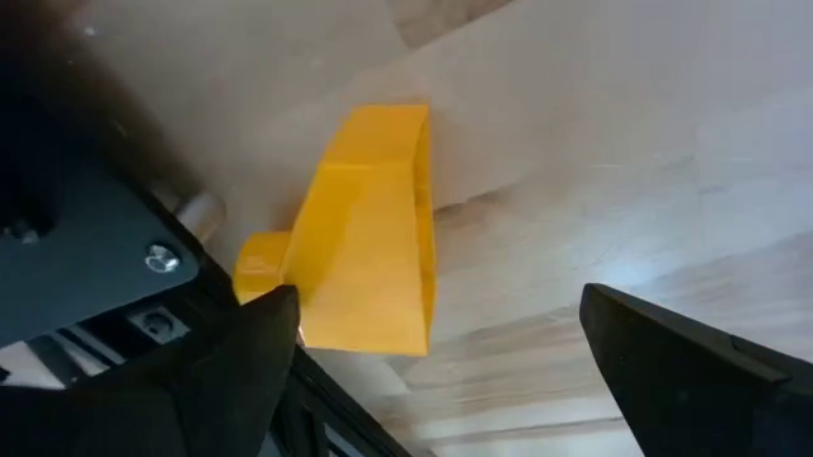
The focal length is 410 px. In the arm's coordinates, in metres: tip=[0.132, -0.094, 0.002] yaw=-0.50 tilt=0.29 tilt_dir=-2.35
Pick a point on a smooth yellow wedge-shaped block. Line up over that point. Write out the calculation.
Smooth yellow wedge-shaped block: pixel (371, 255)
Going straight down, the gripper lands at: (448, 243)
Error right in the image ≈ -0.018 m
Error up in the image ≈ 0.021 m (as if seen from straight overhead; perspective puts the point's pixel below the landing spot)
Image right, in the arm's axes = (cos(yaw), sin(yaw)) = (cos(-0.50), sin(-0.50)) = (0.878, -0.479)
Image up, in the arm's axes = (-sin(yaw), cos(yaw)) = (0.479, 0.878)
Move = error right · image right + error up · image up = -0.018 · (0.878, -0.479) + 0.021 · (0.479, 0.878) = (-0.006, 0.027) m
Target = tip + move = (0.132, -0.094) + (-0.006, 0.027) = (0.126, -0.067) m
Length of the move = √((-0.006)² + 0.027²) = 0.028 m
Lined up to begin with (within 0.02 m)? 0.028 ≥ 0.02, so no
